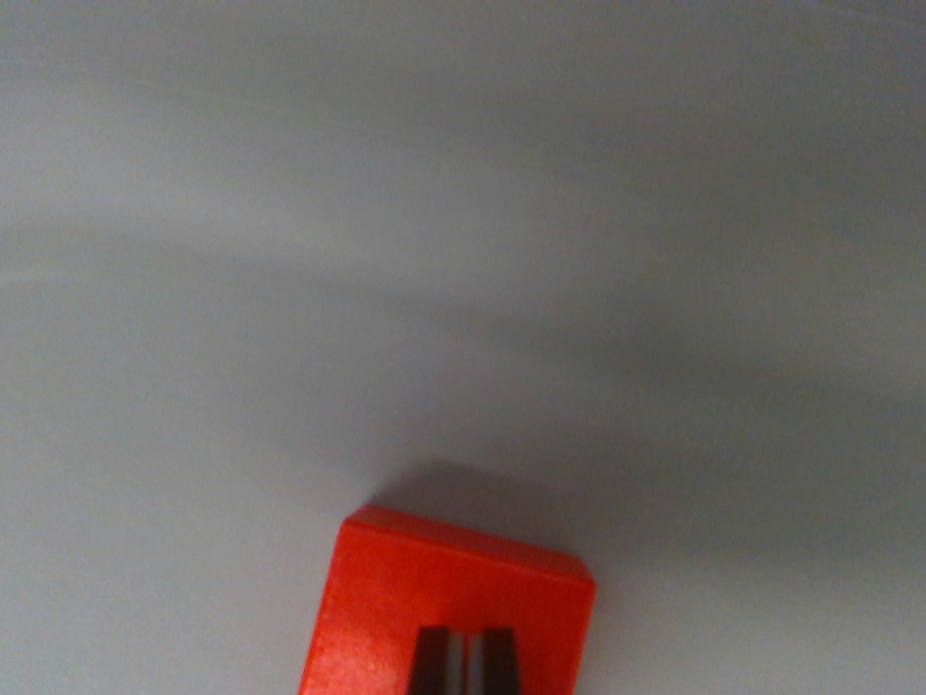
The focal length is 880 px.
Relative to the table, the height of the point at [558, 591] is 2 cm.
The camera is 17 cm above the table.
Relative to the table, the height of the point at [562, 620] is 2 cm.
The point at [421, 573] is 2 cm above the table.
